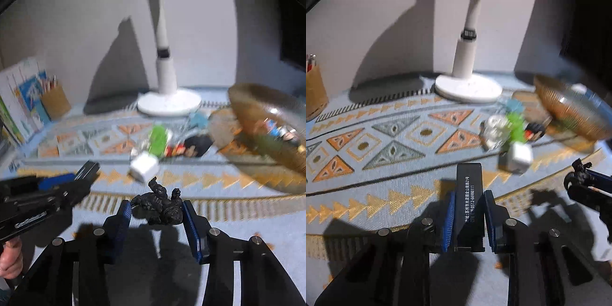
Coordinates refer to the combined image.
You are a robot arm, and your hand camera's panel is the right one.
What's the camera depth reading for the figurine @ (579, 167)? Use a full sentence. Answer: The figurine @ (579, 167) sits 115 millimeters from the camera.
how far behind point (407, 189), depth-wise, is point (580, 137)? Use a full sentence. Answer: The range offset of point (580, 137) beyond point (407, 189) is 118 millimeters.
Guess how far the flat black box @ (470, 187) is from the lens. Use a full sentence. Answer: Along the camera's viewing axis, the flat black box @ (470, 187) is 119 millimeters out.
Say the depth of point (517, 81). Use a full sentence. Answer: The distance between the lens and point (517, 81) is 415 millimeters.
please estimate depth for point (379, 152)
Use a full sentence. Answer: Along the camera's viewing axis, point (379, 152) is 174 millimeters out.
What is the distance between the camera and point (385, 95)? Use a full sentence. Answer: The z-distance from the camera to point (385, 95) is 274 millimeters.
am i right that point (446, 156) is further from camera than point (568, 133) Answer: No
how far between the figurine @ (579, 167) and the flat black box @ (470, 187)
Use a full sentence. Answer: The figurine @ (579, 167) and the flat black box @ (470, 187) are 120 millimeters apart.
